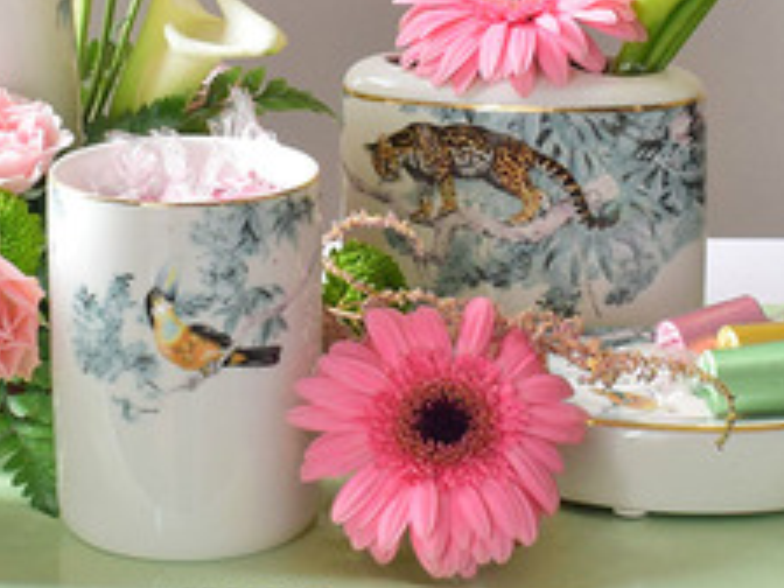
**Question:** Can you tell me whether the ceramic planter with leopard print or pixel column 754, row 92 is closer to the camera?
**Answer:** It's the ceramic planter with leopard print.

**Question:** Could you estimate how far the ceramic cup with bird design at pixel column 183, row 348 is from the camera? Roughly is fine.
**Answer:** It's about 0.95 m away.

**Question:** So how far away from us is the round ceramic dish in this picture? Roughly is fine.
**Answer:** Depth: 0.98 m.

**Question:** Does pixel column 124, row 309 lie beyond 0.6 m of the camera? Return a boolean.
**Answer:** True

**Question:** How far away from the viewer does pixel column 663, row 512 sit? Roughly is fine.
**Answer:** About 0.99 m from the camera.

**Question:** How far does pixel column 169, row 47 lie from the point of view of this shot? Roughly is fine.
**Answer:** Approximately 1.08 m.

